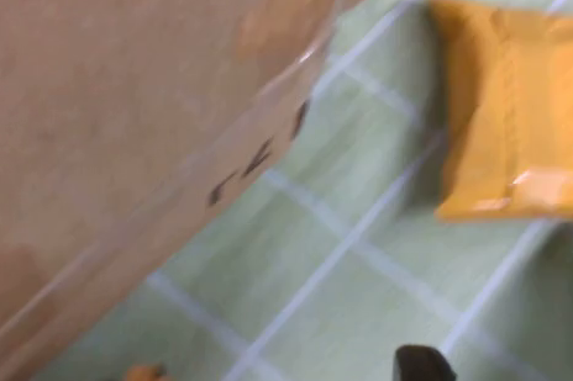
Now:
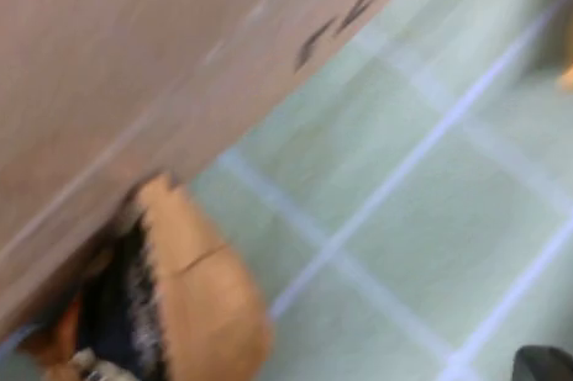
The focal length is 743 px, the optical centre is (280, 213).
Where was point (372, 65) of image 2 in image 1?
[282, 198]
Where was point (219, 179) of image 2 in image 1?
[149, 297]
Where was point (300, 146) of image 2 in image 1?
[221, 266]
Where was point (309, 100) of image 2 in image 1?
[228, 227]
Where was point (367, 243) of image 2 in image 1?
[282, 350]
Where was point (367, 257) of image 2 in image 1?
[282, 362]
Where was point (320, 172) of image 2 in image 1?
[239, 288]
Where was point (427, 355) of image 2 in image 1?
out of view
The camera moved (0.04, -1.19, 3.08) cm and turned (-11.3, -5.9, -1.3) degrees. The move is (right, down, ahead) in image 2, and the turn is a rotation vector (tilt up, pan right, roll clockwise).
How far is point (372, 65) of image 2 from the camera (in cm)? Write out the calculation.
Match in image 1: (282, 198)
Lens distortion: small
Without the rotation = (282, 198) rotated by (11.3, 5.9, 1.3) degrees = (362, 49)
Disparity in y = 49 - 65 = -16 px
Pixels from centre = 49 - 213 = -164 px
Depth = (focal length * move down - pixels from centre * move ahead) / disparity = (743 * (-1.19) - (-164) * 3.08) / (-16) = (-884.17 - (-505.12)) / (-16) = -379.05 / (-16) = 23.7 cm
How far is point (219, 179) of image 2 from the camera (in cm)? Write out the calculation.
Match in image 1: (149, 297)
Lens distortion: small
Without the rotation = (149, 297) rotated by (11.3, 5.9, 1.3) degrees = (227, 148)
Disparity in y = 148 - 179 = -31 px
Pixels from centre = 148 - 213 = -65 px
Depth = (focal length * move down - pixels from centre * move ahead) / disparity = (743 * (-1.19) - (-65) * 3.08) / (-31) = (-884.17 - (-200.2)) / (-31) = -683.97 / (-31) = 22.1 cm
